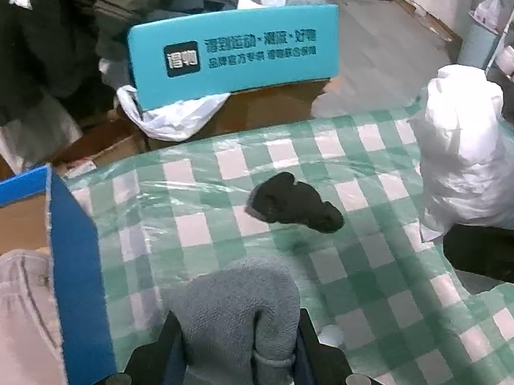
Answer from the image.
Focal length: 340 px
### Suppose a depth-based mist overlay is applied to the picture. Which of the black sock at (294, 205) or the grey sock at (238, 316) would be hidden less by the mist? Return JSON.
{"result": "the grey sock"}

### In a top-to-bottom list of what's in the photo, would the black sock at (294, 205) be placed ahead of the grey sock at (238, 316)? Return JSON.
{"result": "yes"}

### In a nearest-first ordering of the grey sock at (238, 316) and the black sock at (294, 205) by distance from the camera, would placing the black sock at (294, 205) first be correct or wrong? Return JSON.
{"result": "wrong"}

